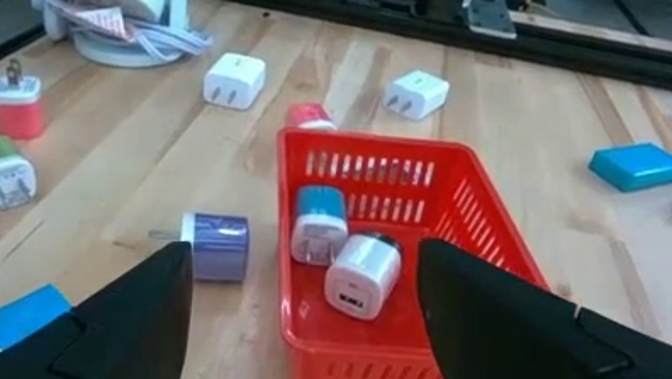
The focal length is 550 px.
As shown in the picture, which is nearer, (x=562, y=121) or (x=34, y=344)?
(x=34, y=344)

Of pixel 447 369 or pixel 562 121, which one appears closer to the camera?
pixel 447 369

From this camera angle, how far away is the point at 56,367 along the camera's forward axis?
0.192 ft

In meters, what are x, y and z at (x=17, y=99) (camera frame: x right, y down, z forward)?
(-0.209, -0.059, 0.338)

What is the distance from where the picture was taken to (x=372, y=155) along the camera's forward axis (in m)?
0.325

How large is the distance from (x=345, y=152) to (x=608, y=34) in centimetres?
53.2

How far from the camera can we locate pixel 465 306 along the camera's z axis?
3.52 inches

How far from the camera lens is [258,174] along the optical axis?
0.373m

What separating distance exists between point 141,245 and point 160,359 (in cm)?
23.1

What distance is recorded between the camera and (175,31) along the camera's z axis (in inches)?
18.23

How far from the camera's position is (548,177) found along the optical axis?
43.4 cm

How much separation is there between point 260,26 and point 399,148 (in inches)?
13.09

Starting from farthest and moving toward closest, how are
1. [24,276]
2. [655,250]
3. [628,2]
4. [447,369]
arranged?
1. [628,2]
2. [655,250]
3. [24,276]
4. [447,369]

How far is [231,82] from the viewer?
16.82 inches

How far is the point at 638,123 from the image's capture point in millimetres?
542

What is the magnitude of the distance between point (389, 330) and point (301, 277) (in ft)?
0.175

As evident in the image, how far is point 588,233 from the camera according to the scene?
38.5 centimetres

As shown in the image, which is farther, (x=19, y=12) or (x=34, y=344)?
(x=19, y=12)

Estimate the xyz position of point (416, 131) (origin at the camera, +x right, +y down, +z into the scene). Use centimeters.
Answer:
(6.3, -4.7, 46.0)

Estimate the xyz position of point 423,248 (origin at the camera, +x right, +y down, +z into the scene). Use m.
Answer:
(0.016, 0.011, 0.105)

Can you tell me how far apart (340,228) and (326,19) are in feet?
1.337

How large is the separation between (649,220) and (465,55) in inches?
10.80

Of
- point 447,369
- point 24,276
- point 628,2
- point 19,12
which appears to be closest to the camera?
point 447,369
